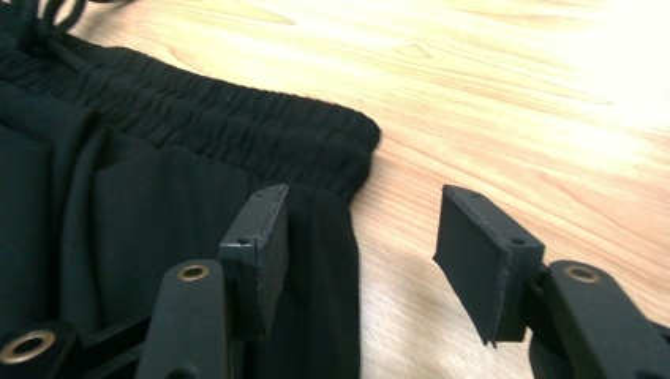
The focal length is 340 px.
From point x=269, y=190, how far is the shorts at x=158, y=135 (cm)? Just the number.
7.6

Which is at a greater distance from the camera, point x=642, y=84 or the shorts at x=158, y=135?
point x=642, y=84

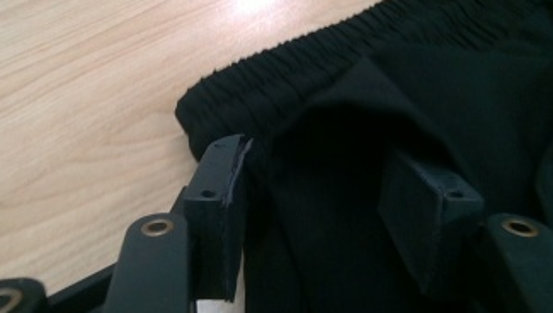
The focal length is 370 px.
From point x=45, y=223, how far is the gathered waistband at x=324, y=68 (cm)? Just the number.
11.3

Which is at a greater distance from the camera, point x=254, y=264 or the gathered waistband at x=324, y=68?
gathered waistband at x=324, y=68

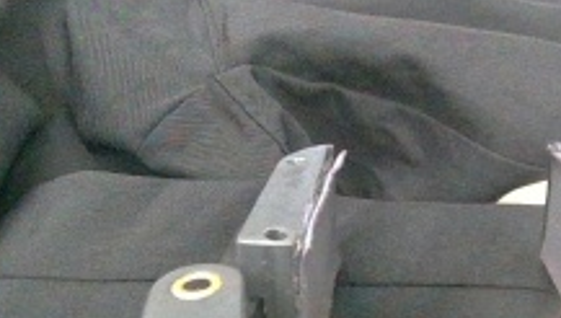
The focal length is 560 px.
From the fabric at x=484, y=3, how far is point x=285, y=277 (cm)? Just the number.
14.8

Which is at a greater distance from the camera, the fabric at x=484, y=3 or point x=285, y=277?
fabric at x=484, y=3

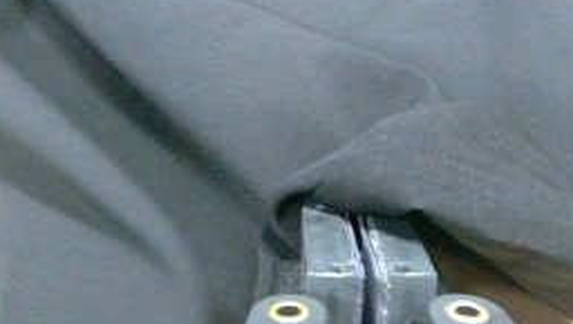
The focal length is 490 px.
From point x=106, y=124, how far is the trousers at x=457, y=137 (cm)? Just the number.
11.8

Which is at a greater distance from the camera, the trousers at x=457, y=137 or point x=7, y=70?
point x=7, y=70

